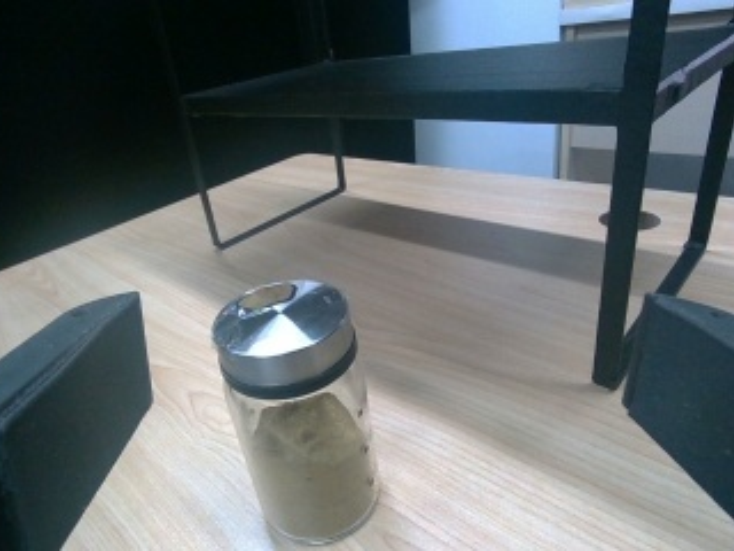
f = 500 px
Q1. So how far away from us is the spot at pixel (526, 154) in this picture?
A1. 182.1 cm

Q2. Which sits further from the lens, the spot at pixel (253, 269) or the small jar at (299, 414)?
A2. The spot at pixel (253, 269)

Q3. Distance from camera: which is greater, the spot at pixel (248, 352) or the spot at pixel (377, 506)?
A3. The spot at pixel (377, 506)

